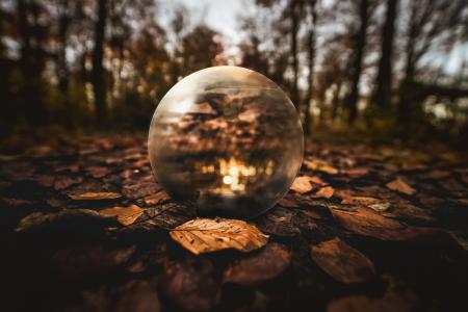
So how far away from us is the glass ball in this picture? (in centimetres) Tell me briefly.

Roughly 15.4cm from the viewpoint.

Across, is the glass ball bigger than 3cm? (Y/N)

Y

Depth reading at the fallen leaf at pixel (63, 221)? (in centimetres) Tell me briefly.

Maybe 14.9cm.

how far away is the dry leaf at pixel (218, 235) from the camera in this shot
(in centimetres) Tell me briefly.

Close to 14.4cm.

